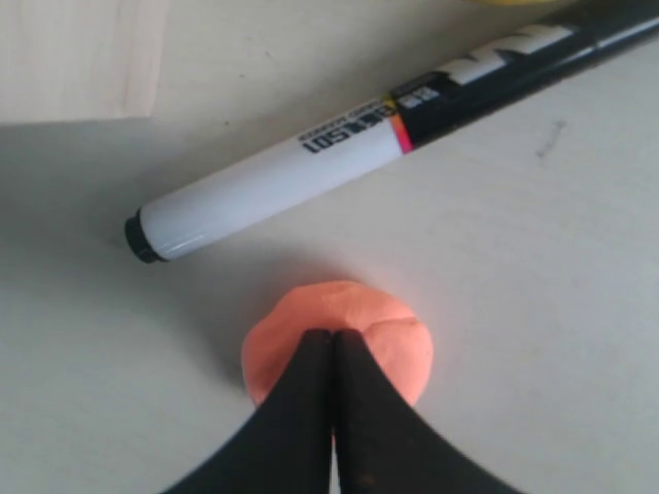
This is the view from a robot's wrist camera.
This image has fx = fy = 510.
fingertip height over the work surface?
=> The drop is 0.02 meters.
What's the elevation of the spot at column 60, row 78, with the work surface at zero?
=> It's 0.04 meters up.
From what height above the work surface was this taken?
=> The camera is at 0.13 meters.
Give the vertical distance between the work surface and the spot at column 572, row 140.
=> Its height is 0.00 meters.
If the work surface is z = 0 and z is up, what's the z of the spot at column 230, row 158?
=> Its height is 0.00 meters.
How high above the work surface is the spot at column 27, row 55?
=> Its height is 0.05 meters.
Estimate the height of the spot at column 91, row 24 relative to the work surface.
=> Its height is 0.03 meters.
